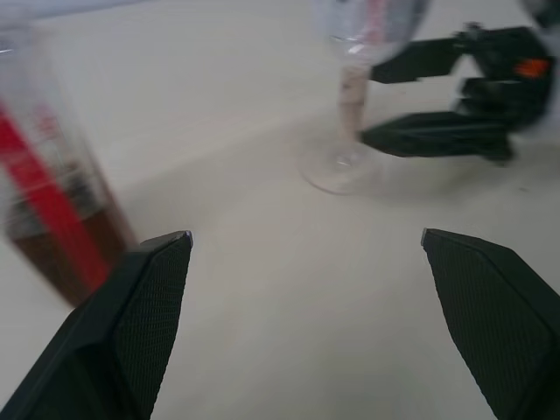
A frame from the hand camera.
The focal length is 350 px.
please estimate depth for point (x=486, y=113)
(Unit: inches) around 8.1 inches
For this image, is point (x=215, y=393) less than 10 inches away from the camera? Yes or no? yes
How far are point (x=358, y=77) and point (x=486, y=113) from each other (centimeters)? around 8.1 centimeters
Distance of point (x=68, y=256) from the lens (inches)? around 6.1 inches
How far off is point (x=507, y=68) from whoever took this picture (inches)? around 7.8 inches
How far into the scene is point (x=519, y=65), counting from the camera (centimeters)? around 19.6 centimeters
